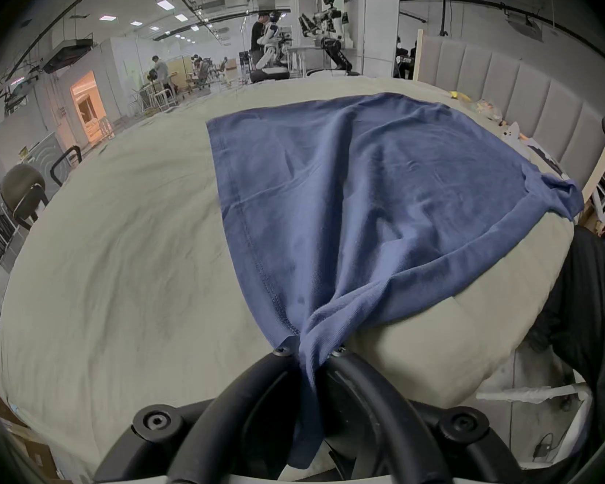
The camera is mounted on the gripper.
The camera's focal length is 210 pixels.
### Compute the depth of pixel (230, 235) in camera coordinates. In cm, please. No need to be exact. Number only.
17

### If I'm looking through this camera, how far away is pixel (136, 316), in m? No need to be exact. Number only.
0.12

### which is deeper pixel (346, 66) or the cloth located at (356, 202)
pixel (346, 66)

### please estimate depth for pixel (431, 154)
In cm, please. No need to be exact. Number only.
24

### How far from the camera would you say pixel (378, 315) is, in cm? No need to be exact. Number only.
11

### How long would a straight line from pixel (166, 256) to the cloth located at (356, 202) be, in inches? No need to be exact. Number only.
7

